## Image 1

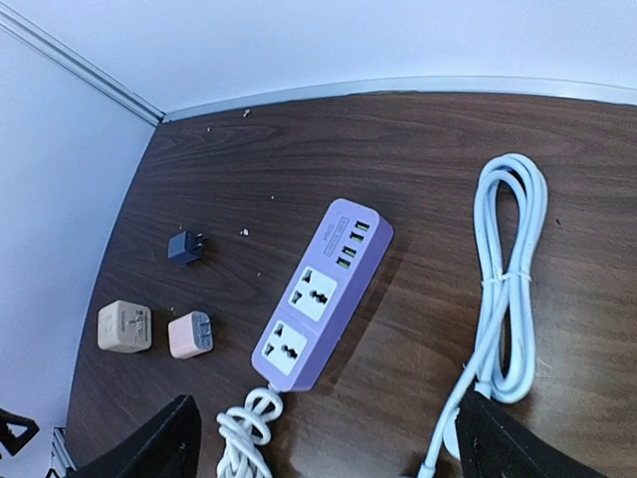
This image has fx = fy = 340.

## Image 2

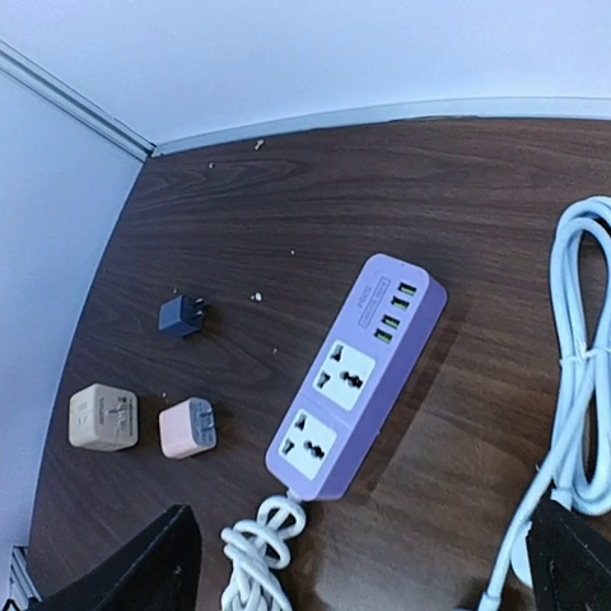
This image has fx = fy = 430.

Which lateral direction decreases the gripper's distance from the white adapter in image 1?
Left

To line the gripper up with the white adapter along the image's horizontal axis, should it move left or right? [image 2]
Left

